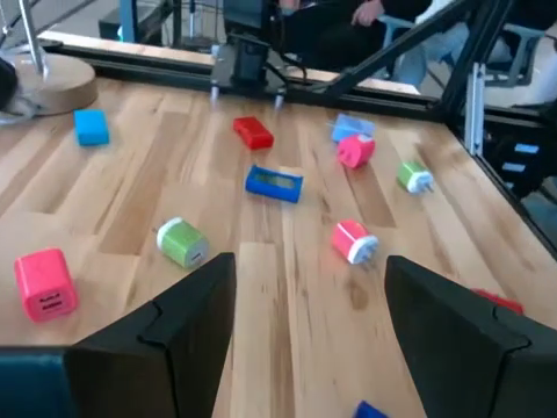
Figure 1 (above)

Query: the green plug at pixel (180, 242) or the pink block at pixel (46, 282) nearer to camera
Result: the pink block
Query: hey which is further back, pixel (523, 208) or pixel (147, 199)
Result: pixel (523, 208)
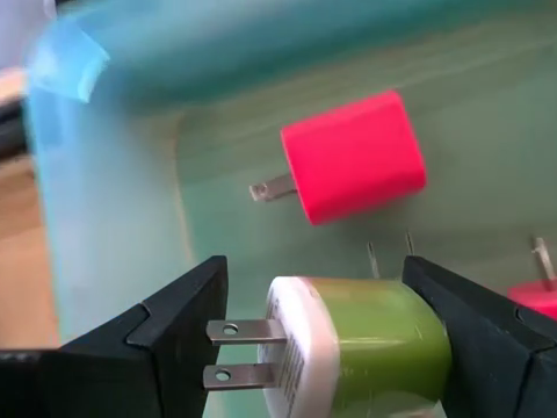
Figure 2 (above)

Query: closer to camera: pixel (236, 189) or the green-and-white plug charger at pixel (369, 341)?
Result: the green-and-white plug charger at pixel (369, 341)
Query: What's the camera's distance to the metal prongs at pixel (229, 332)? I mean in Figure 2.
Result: 8 cm
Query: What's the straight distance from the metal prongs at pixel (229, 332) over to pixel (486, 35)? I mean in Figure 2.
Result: 15 cm
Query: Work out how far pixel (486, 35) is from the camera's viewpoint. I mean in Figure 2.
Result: 15 cm
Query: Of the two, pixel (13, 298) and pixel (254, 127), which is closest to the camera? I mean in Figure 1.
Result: pixel (13, 298)
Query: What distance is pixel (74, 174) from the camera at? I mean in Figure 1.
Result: 41 cm
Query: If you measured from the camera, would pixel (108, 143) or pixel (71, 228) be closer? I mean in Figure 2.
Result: pixel (71, 228)
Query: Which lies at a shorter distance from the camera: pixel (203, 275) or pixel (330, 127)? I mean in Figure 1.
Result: pixel (203, 275)
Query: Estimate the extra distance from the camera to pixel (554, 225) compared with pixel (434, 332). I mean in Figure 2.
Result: 6 cm
